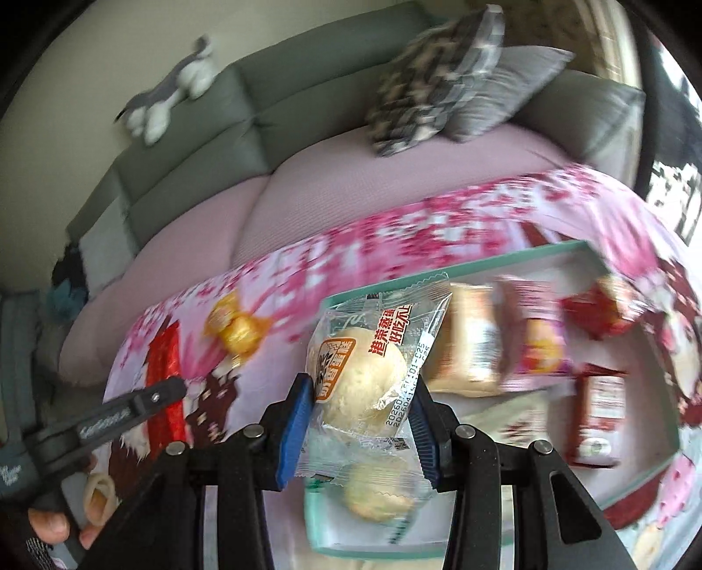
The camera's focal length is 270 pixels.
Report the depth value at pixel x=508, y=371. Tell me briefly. Somewhere near 16.6 centimeters.
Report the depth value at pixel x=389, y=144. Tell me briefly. Somewhere near 45.8 centimeters.
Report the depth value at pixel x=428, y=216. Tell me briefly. Somewhere near 34.3 centimeters.
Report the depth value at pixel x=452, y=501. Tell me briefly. Somewhere near 14.7 centimeters.
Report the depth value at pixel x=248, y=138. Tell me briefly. Somewhere near 78.9 centimeters.
